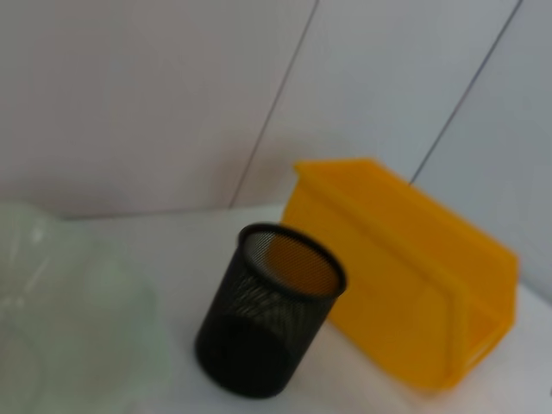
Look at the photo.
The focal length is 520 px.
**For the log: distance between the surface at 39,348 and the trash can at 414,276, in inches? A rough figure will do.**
12

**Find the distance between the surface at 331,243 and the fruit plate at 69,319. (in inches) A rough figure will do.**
10

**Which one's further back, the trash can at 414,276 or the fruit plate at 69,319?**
trash can

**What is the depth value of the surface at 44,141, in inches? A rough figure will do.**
16

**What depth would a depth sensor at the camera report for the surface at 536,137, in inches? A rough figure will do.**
30

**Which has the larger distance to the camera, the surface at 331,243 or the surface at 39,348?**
surface at 331,243

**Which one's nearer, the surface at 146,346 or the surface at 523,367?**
surface at 146,346

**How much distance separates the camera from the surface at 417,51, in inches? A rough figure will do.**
27

